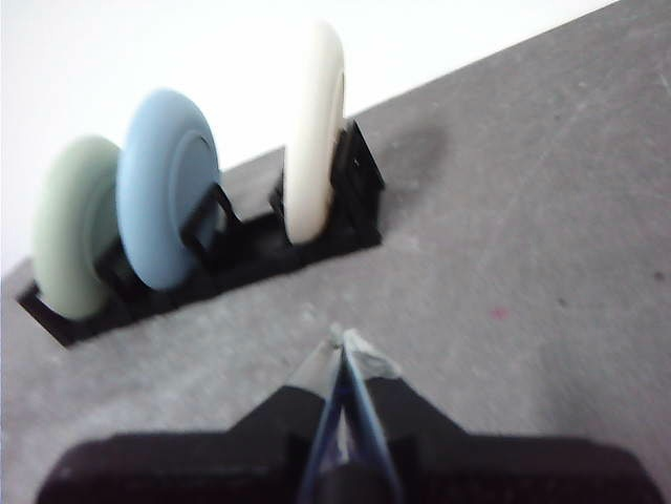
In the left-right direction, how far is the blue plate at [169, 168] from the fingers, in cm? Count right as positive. -15.1
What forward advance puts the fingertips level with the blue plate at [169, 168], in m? 0.295
